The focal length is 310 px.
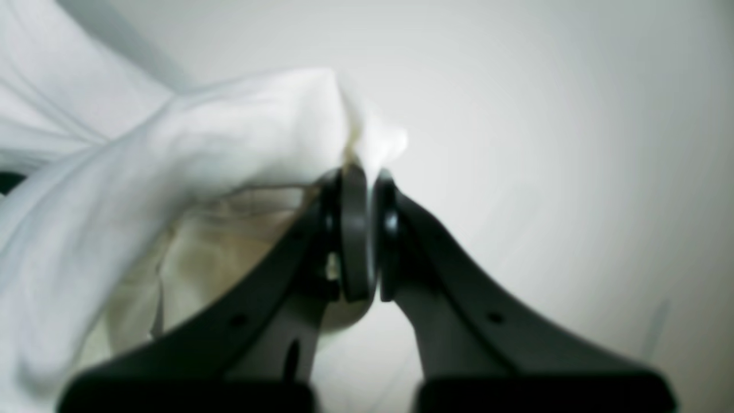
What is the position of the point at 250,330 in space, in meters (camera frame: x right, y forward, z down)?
(-0.021, 0.057, 0.022)

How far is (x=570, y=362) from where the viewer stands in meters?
0.049

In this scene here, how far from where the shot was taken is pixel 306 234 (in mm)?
86

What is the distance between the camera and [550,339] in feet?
0.177

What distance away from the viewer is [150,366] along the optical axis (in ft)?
0.159

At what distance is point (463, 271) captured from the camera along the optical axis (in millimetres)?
72

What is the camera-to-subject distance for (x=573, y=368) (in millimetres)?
48

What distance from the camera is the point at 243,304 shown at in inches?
2.47

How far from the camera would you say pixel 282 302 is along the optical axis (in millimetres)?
65

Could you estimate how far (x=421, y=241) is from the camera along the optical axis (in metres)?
0.083
